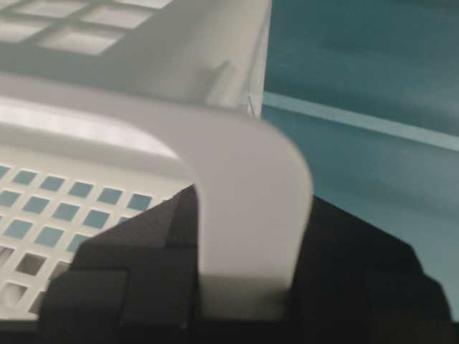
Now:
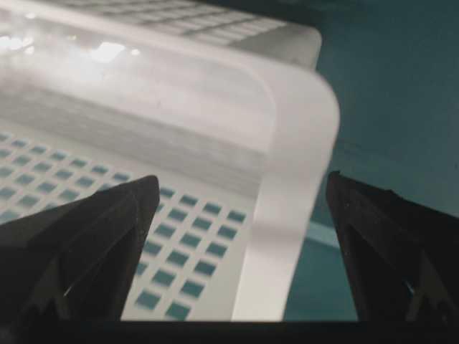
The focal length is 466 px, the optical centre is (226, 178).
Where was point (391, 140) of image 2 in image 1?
[382, 36]
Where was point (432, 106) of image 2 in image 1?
[408, 11]
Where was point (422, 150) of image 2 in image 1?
[401, 42]
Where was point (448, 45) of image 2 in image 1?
out of view
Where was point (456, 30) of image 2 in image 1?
out of view
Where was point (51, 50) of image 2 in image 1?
out of view
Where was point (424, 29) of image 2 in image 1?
out of view
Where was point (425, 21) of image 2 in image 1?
out of view
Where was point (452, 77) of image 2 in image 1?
out of view
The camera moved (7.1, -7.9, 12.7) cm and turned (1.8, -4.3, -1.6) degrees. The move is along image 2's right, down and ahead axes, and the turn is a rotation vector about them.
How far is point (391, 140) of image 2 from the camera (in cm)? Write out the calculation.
Match in image 1: (382, 36)
Lens distortion: small
With the camera's turn undone = (382, 36) rotated by (-1.8, 4.3, 1.6) degrees = (424, 53)
Shift in y = 53 - 140 = -87 px
Pixels from centre = 53 - 178 = -125 px
Depth = (focal length · move down - pixels from centre · move ahead) / shift = (466 · (-7.9) - (-125) · 12.7) / (-87) = (-3681.4 - (-1587.5)) / (-87) = -2093.9 / (-87) = 24.1 cm
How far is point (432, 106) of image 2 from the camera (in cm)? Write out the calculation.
Match in image 1: (408, 11)
Lens distortion: small
With the camera's turn undone = (408, 11) rotated by (-1.8, 4.3, 1.6) degrees = (452, 28)
Shift in y = 28 - 106 = -78 px
Pixels from centre = 28 - 178 = -150 px
Depth = (focal length · move down - pixels from centre · move ahead) / shift = (466 · (-7.9) - (-150) · 12.7) / (-78) = (-3681.4 - (-1905)) / (-78) = -1776.4 / (-78) = 22.8 cm
